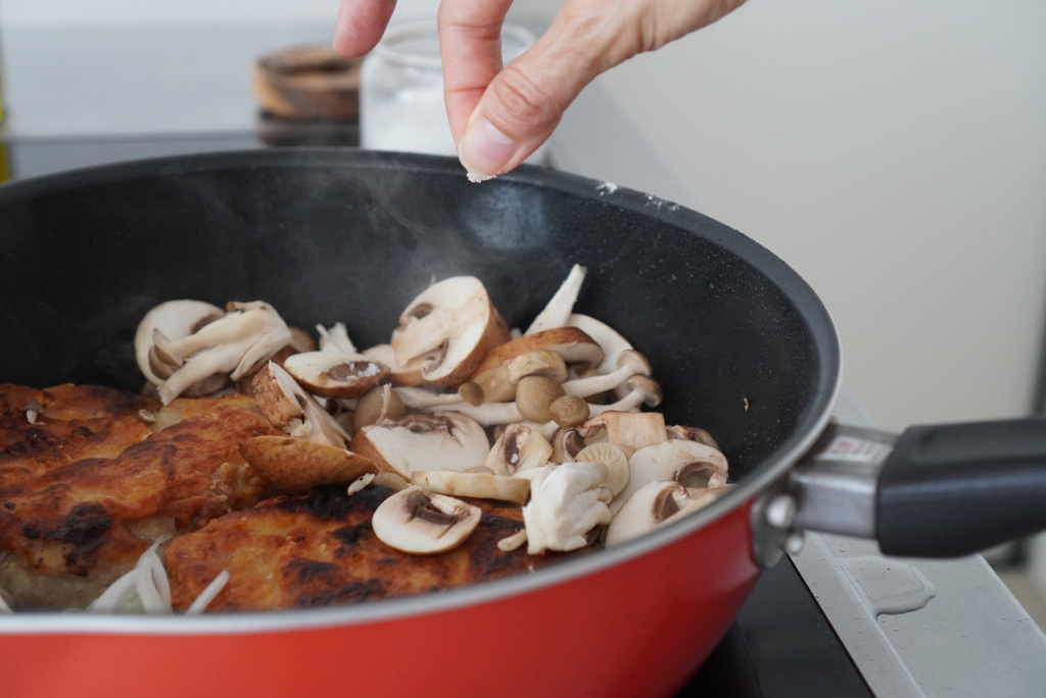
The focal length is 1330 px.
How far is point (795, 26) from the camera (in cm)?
100.7
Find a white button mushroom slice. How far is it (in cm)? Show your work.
Location: (424, 443)
Opposite edges: (349, 445), (488, 441)
Size in the image = sqrt((488 - 349)^2 + (445 - 441)^2) = 139 px
Actual size ≈ 4.8 cm
Distance from the camera = focal length * actual size / size in the image = 1330 * 4.8 / 139 = 45.9 cm
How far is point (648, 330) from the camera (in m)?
0.49
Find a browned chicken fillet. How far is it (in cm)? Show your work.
Location: (327, 556)
Opposite edges: (167, 559), (583, 553)
Size in the image = sqrt((583 - 167)^2 + (559 - 553)^2) = 416 px
Actual size ≈ 12.0 cm
Distance from the camera = focal length * actual size / size in the image = 1330 * 12.0 / 416 = 38.4 cm
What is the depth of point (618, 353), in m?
0.49
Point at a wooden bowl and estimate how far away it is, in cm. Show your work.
Location: (308, 84)
Opposite edges: (254, 77), (359, 91)
Size in the image = sqrt((359 - 254)^2 + (91 - 77)^2) = 106 px
Actual size ≈ 6.5 cm
Distance from the camera = focal length * actual size / size in the image = 1330 * 6.5 / 106 = 81.6 cm
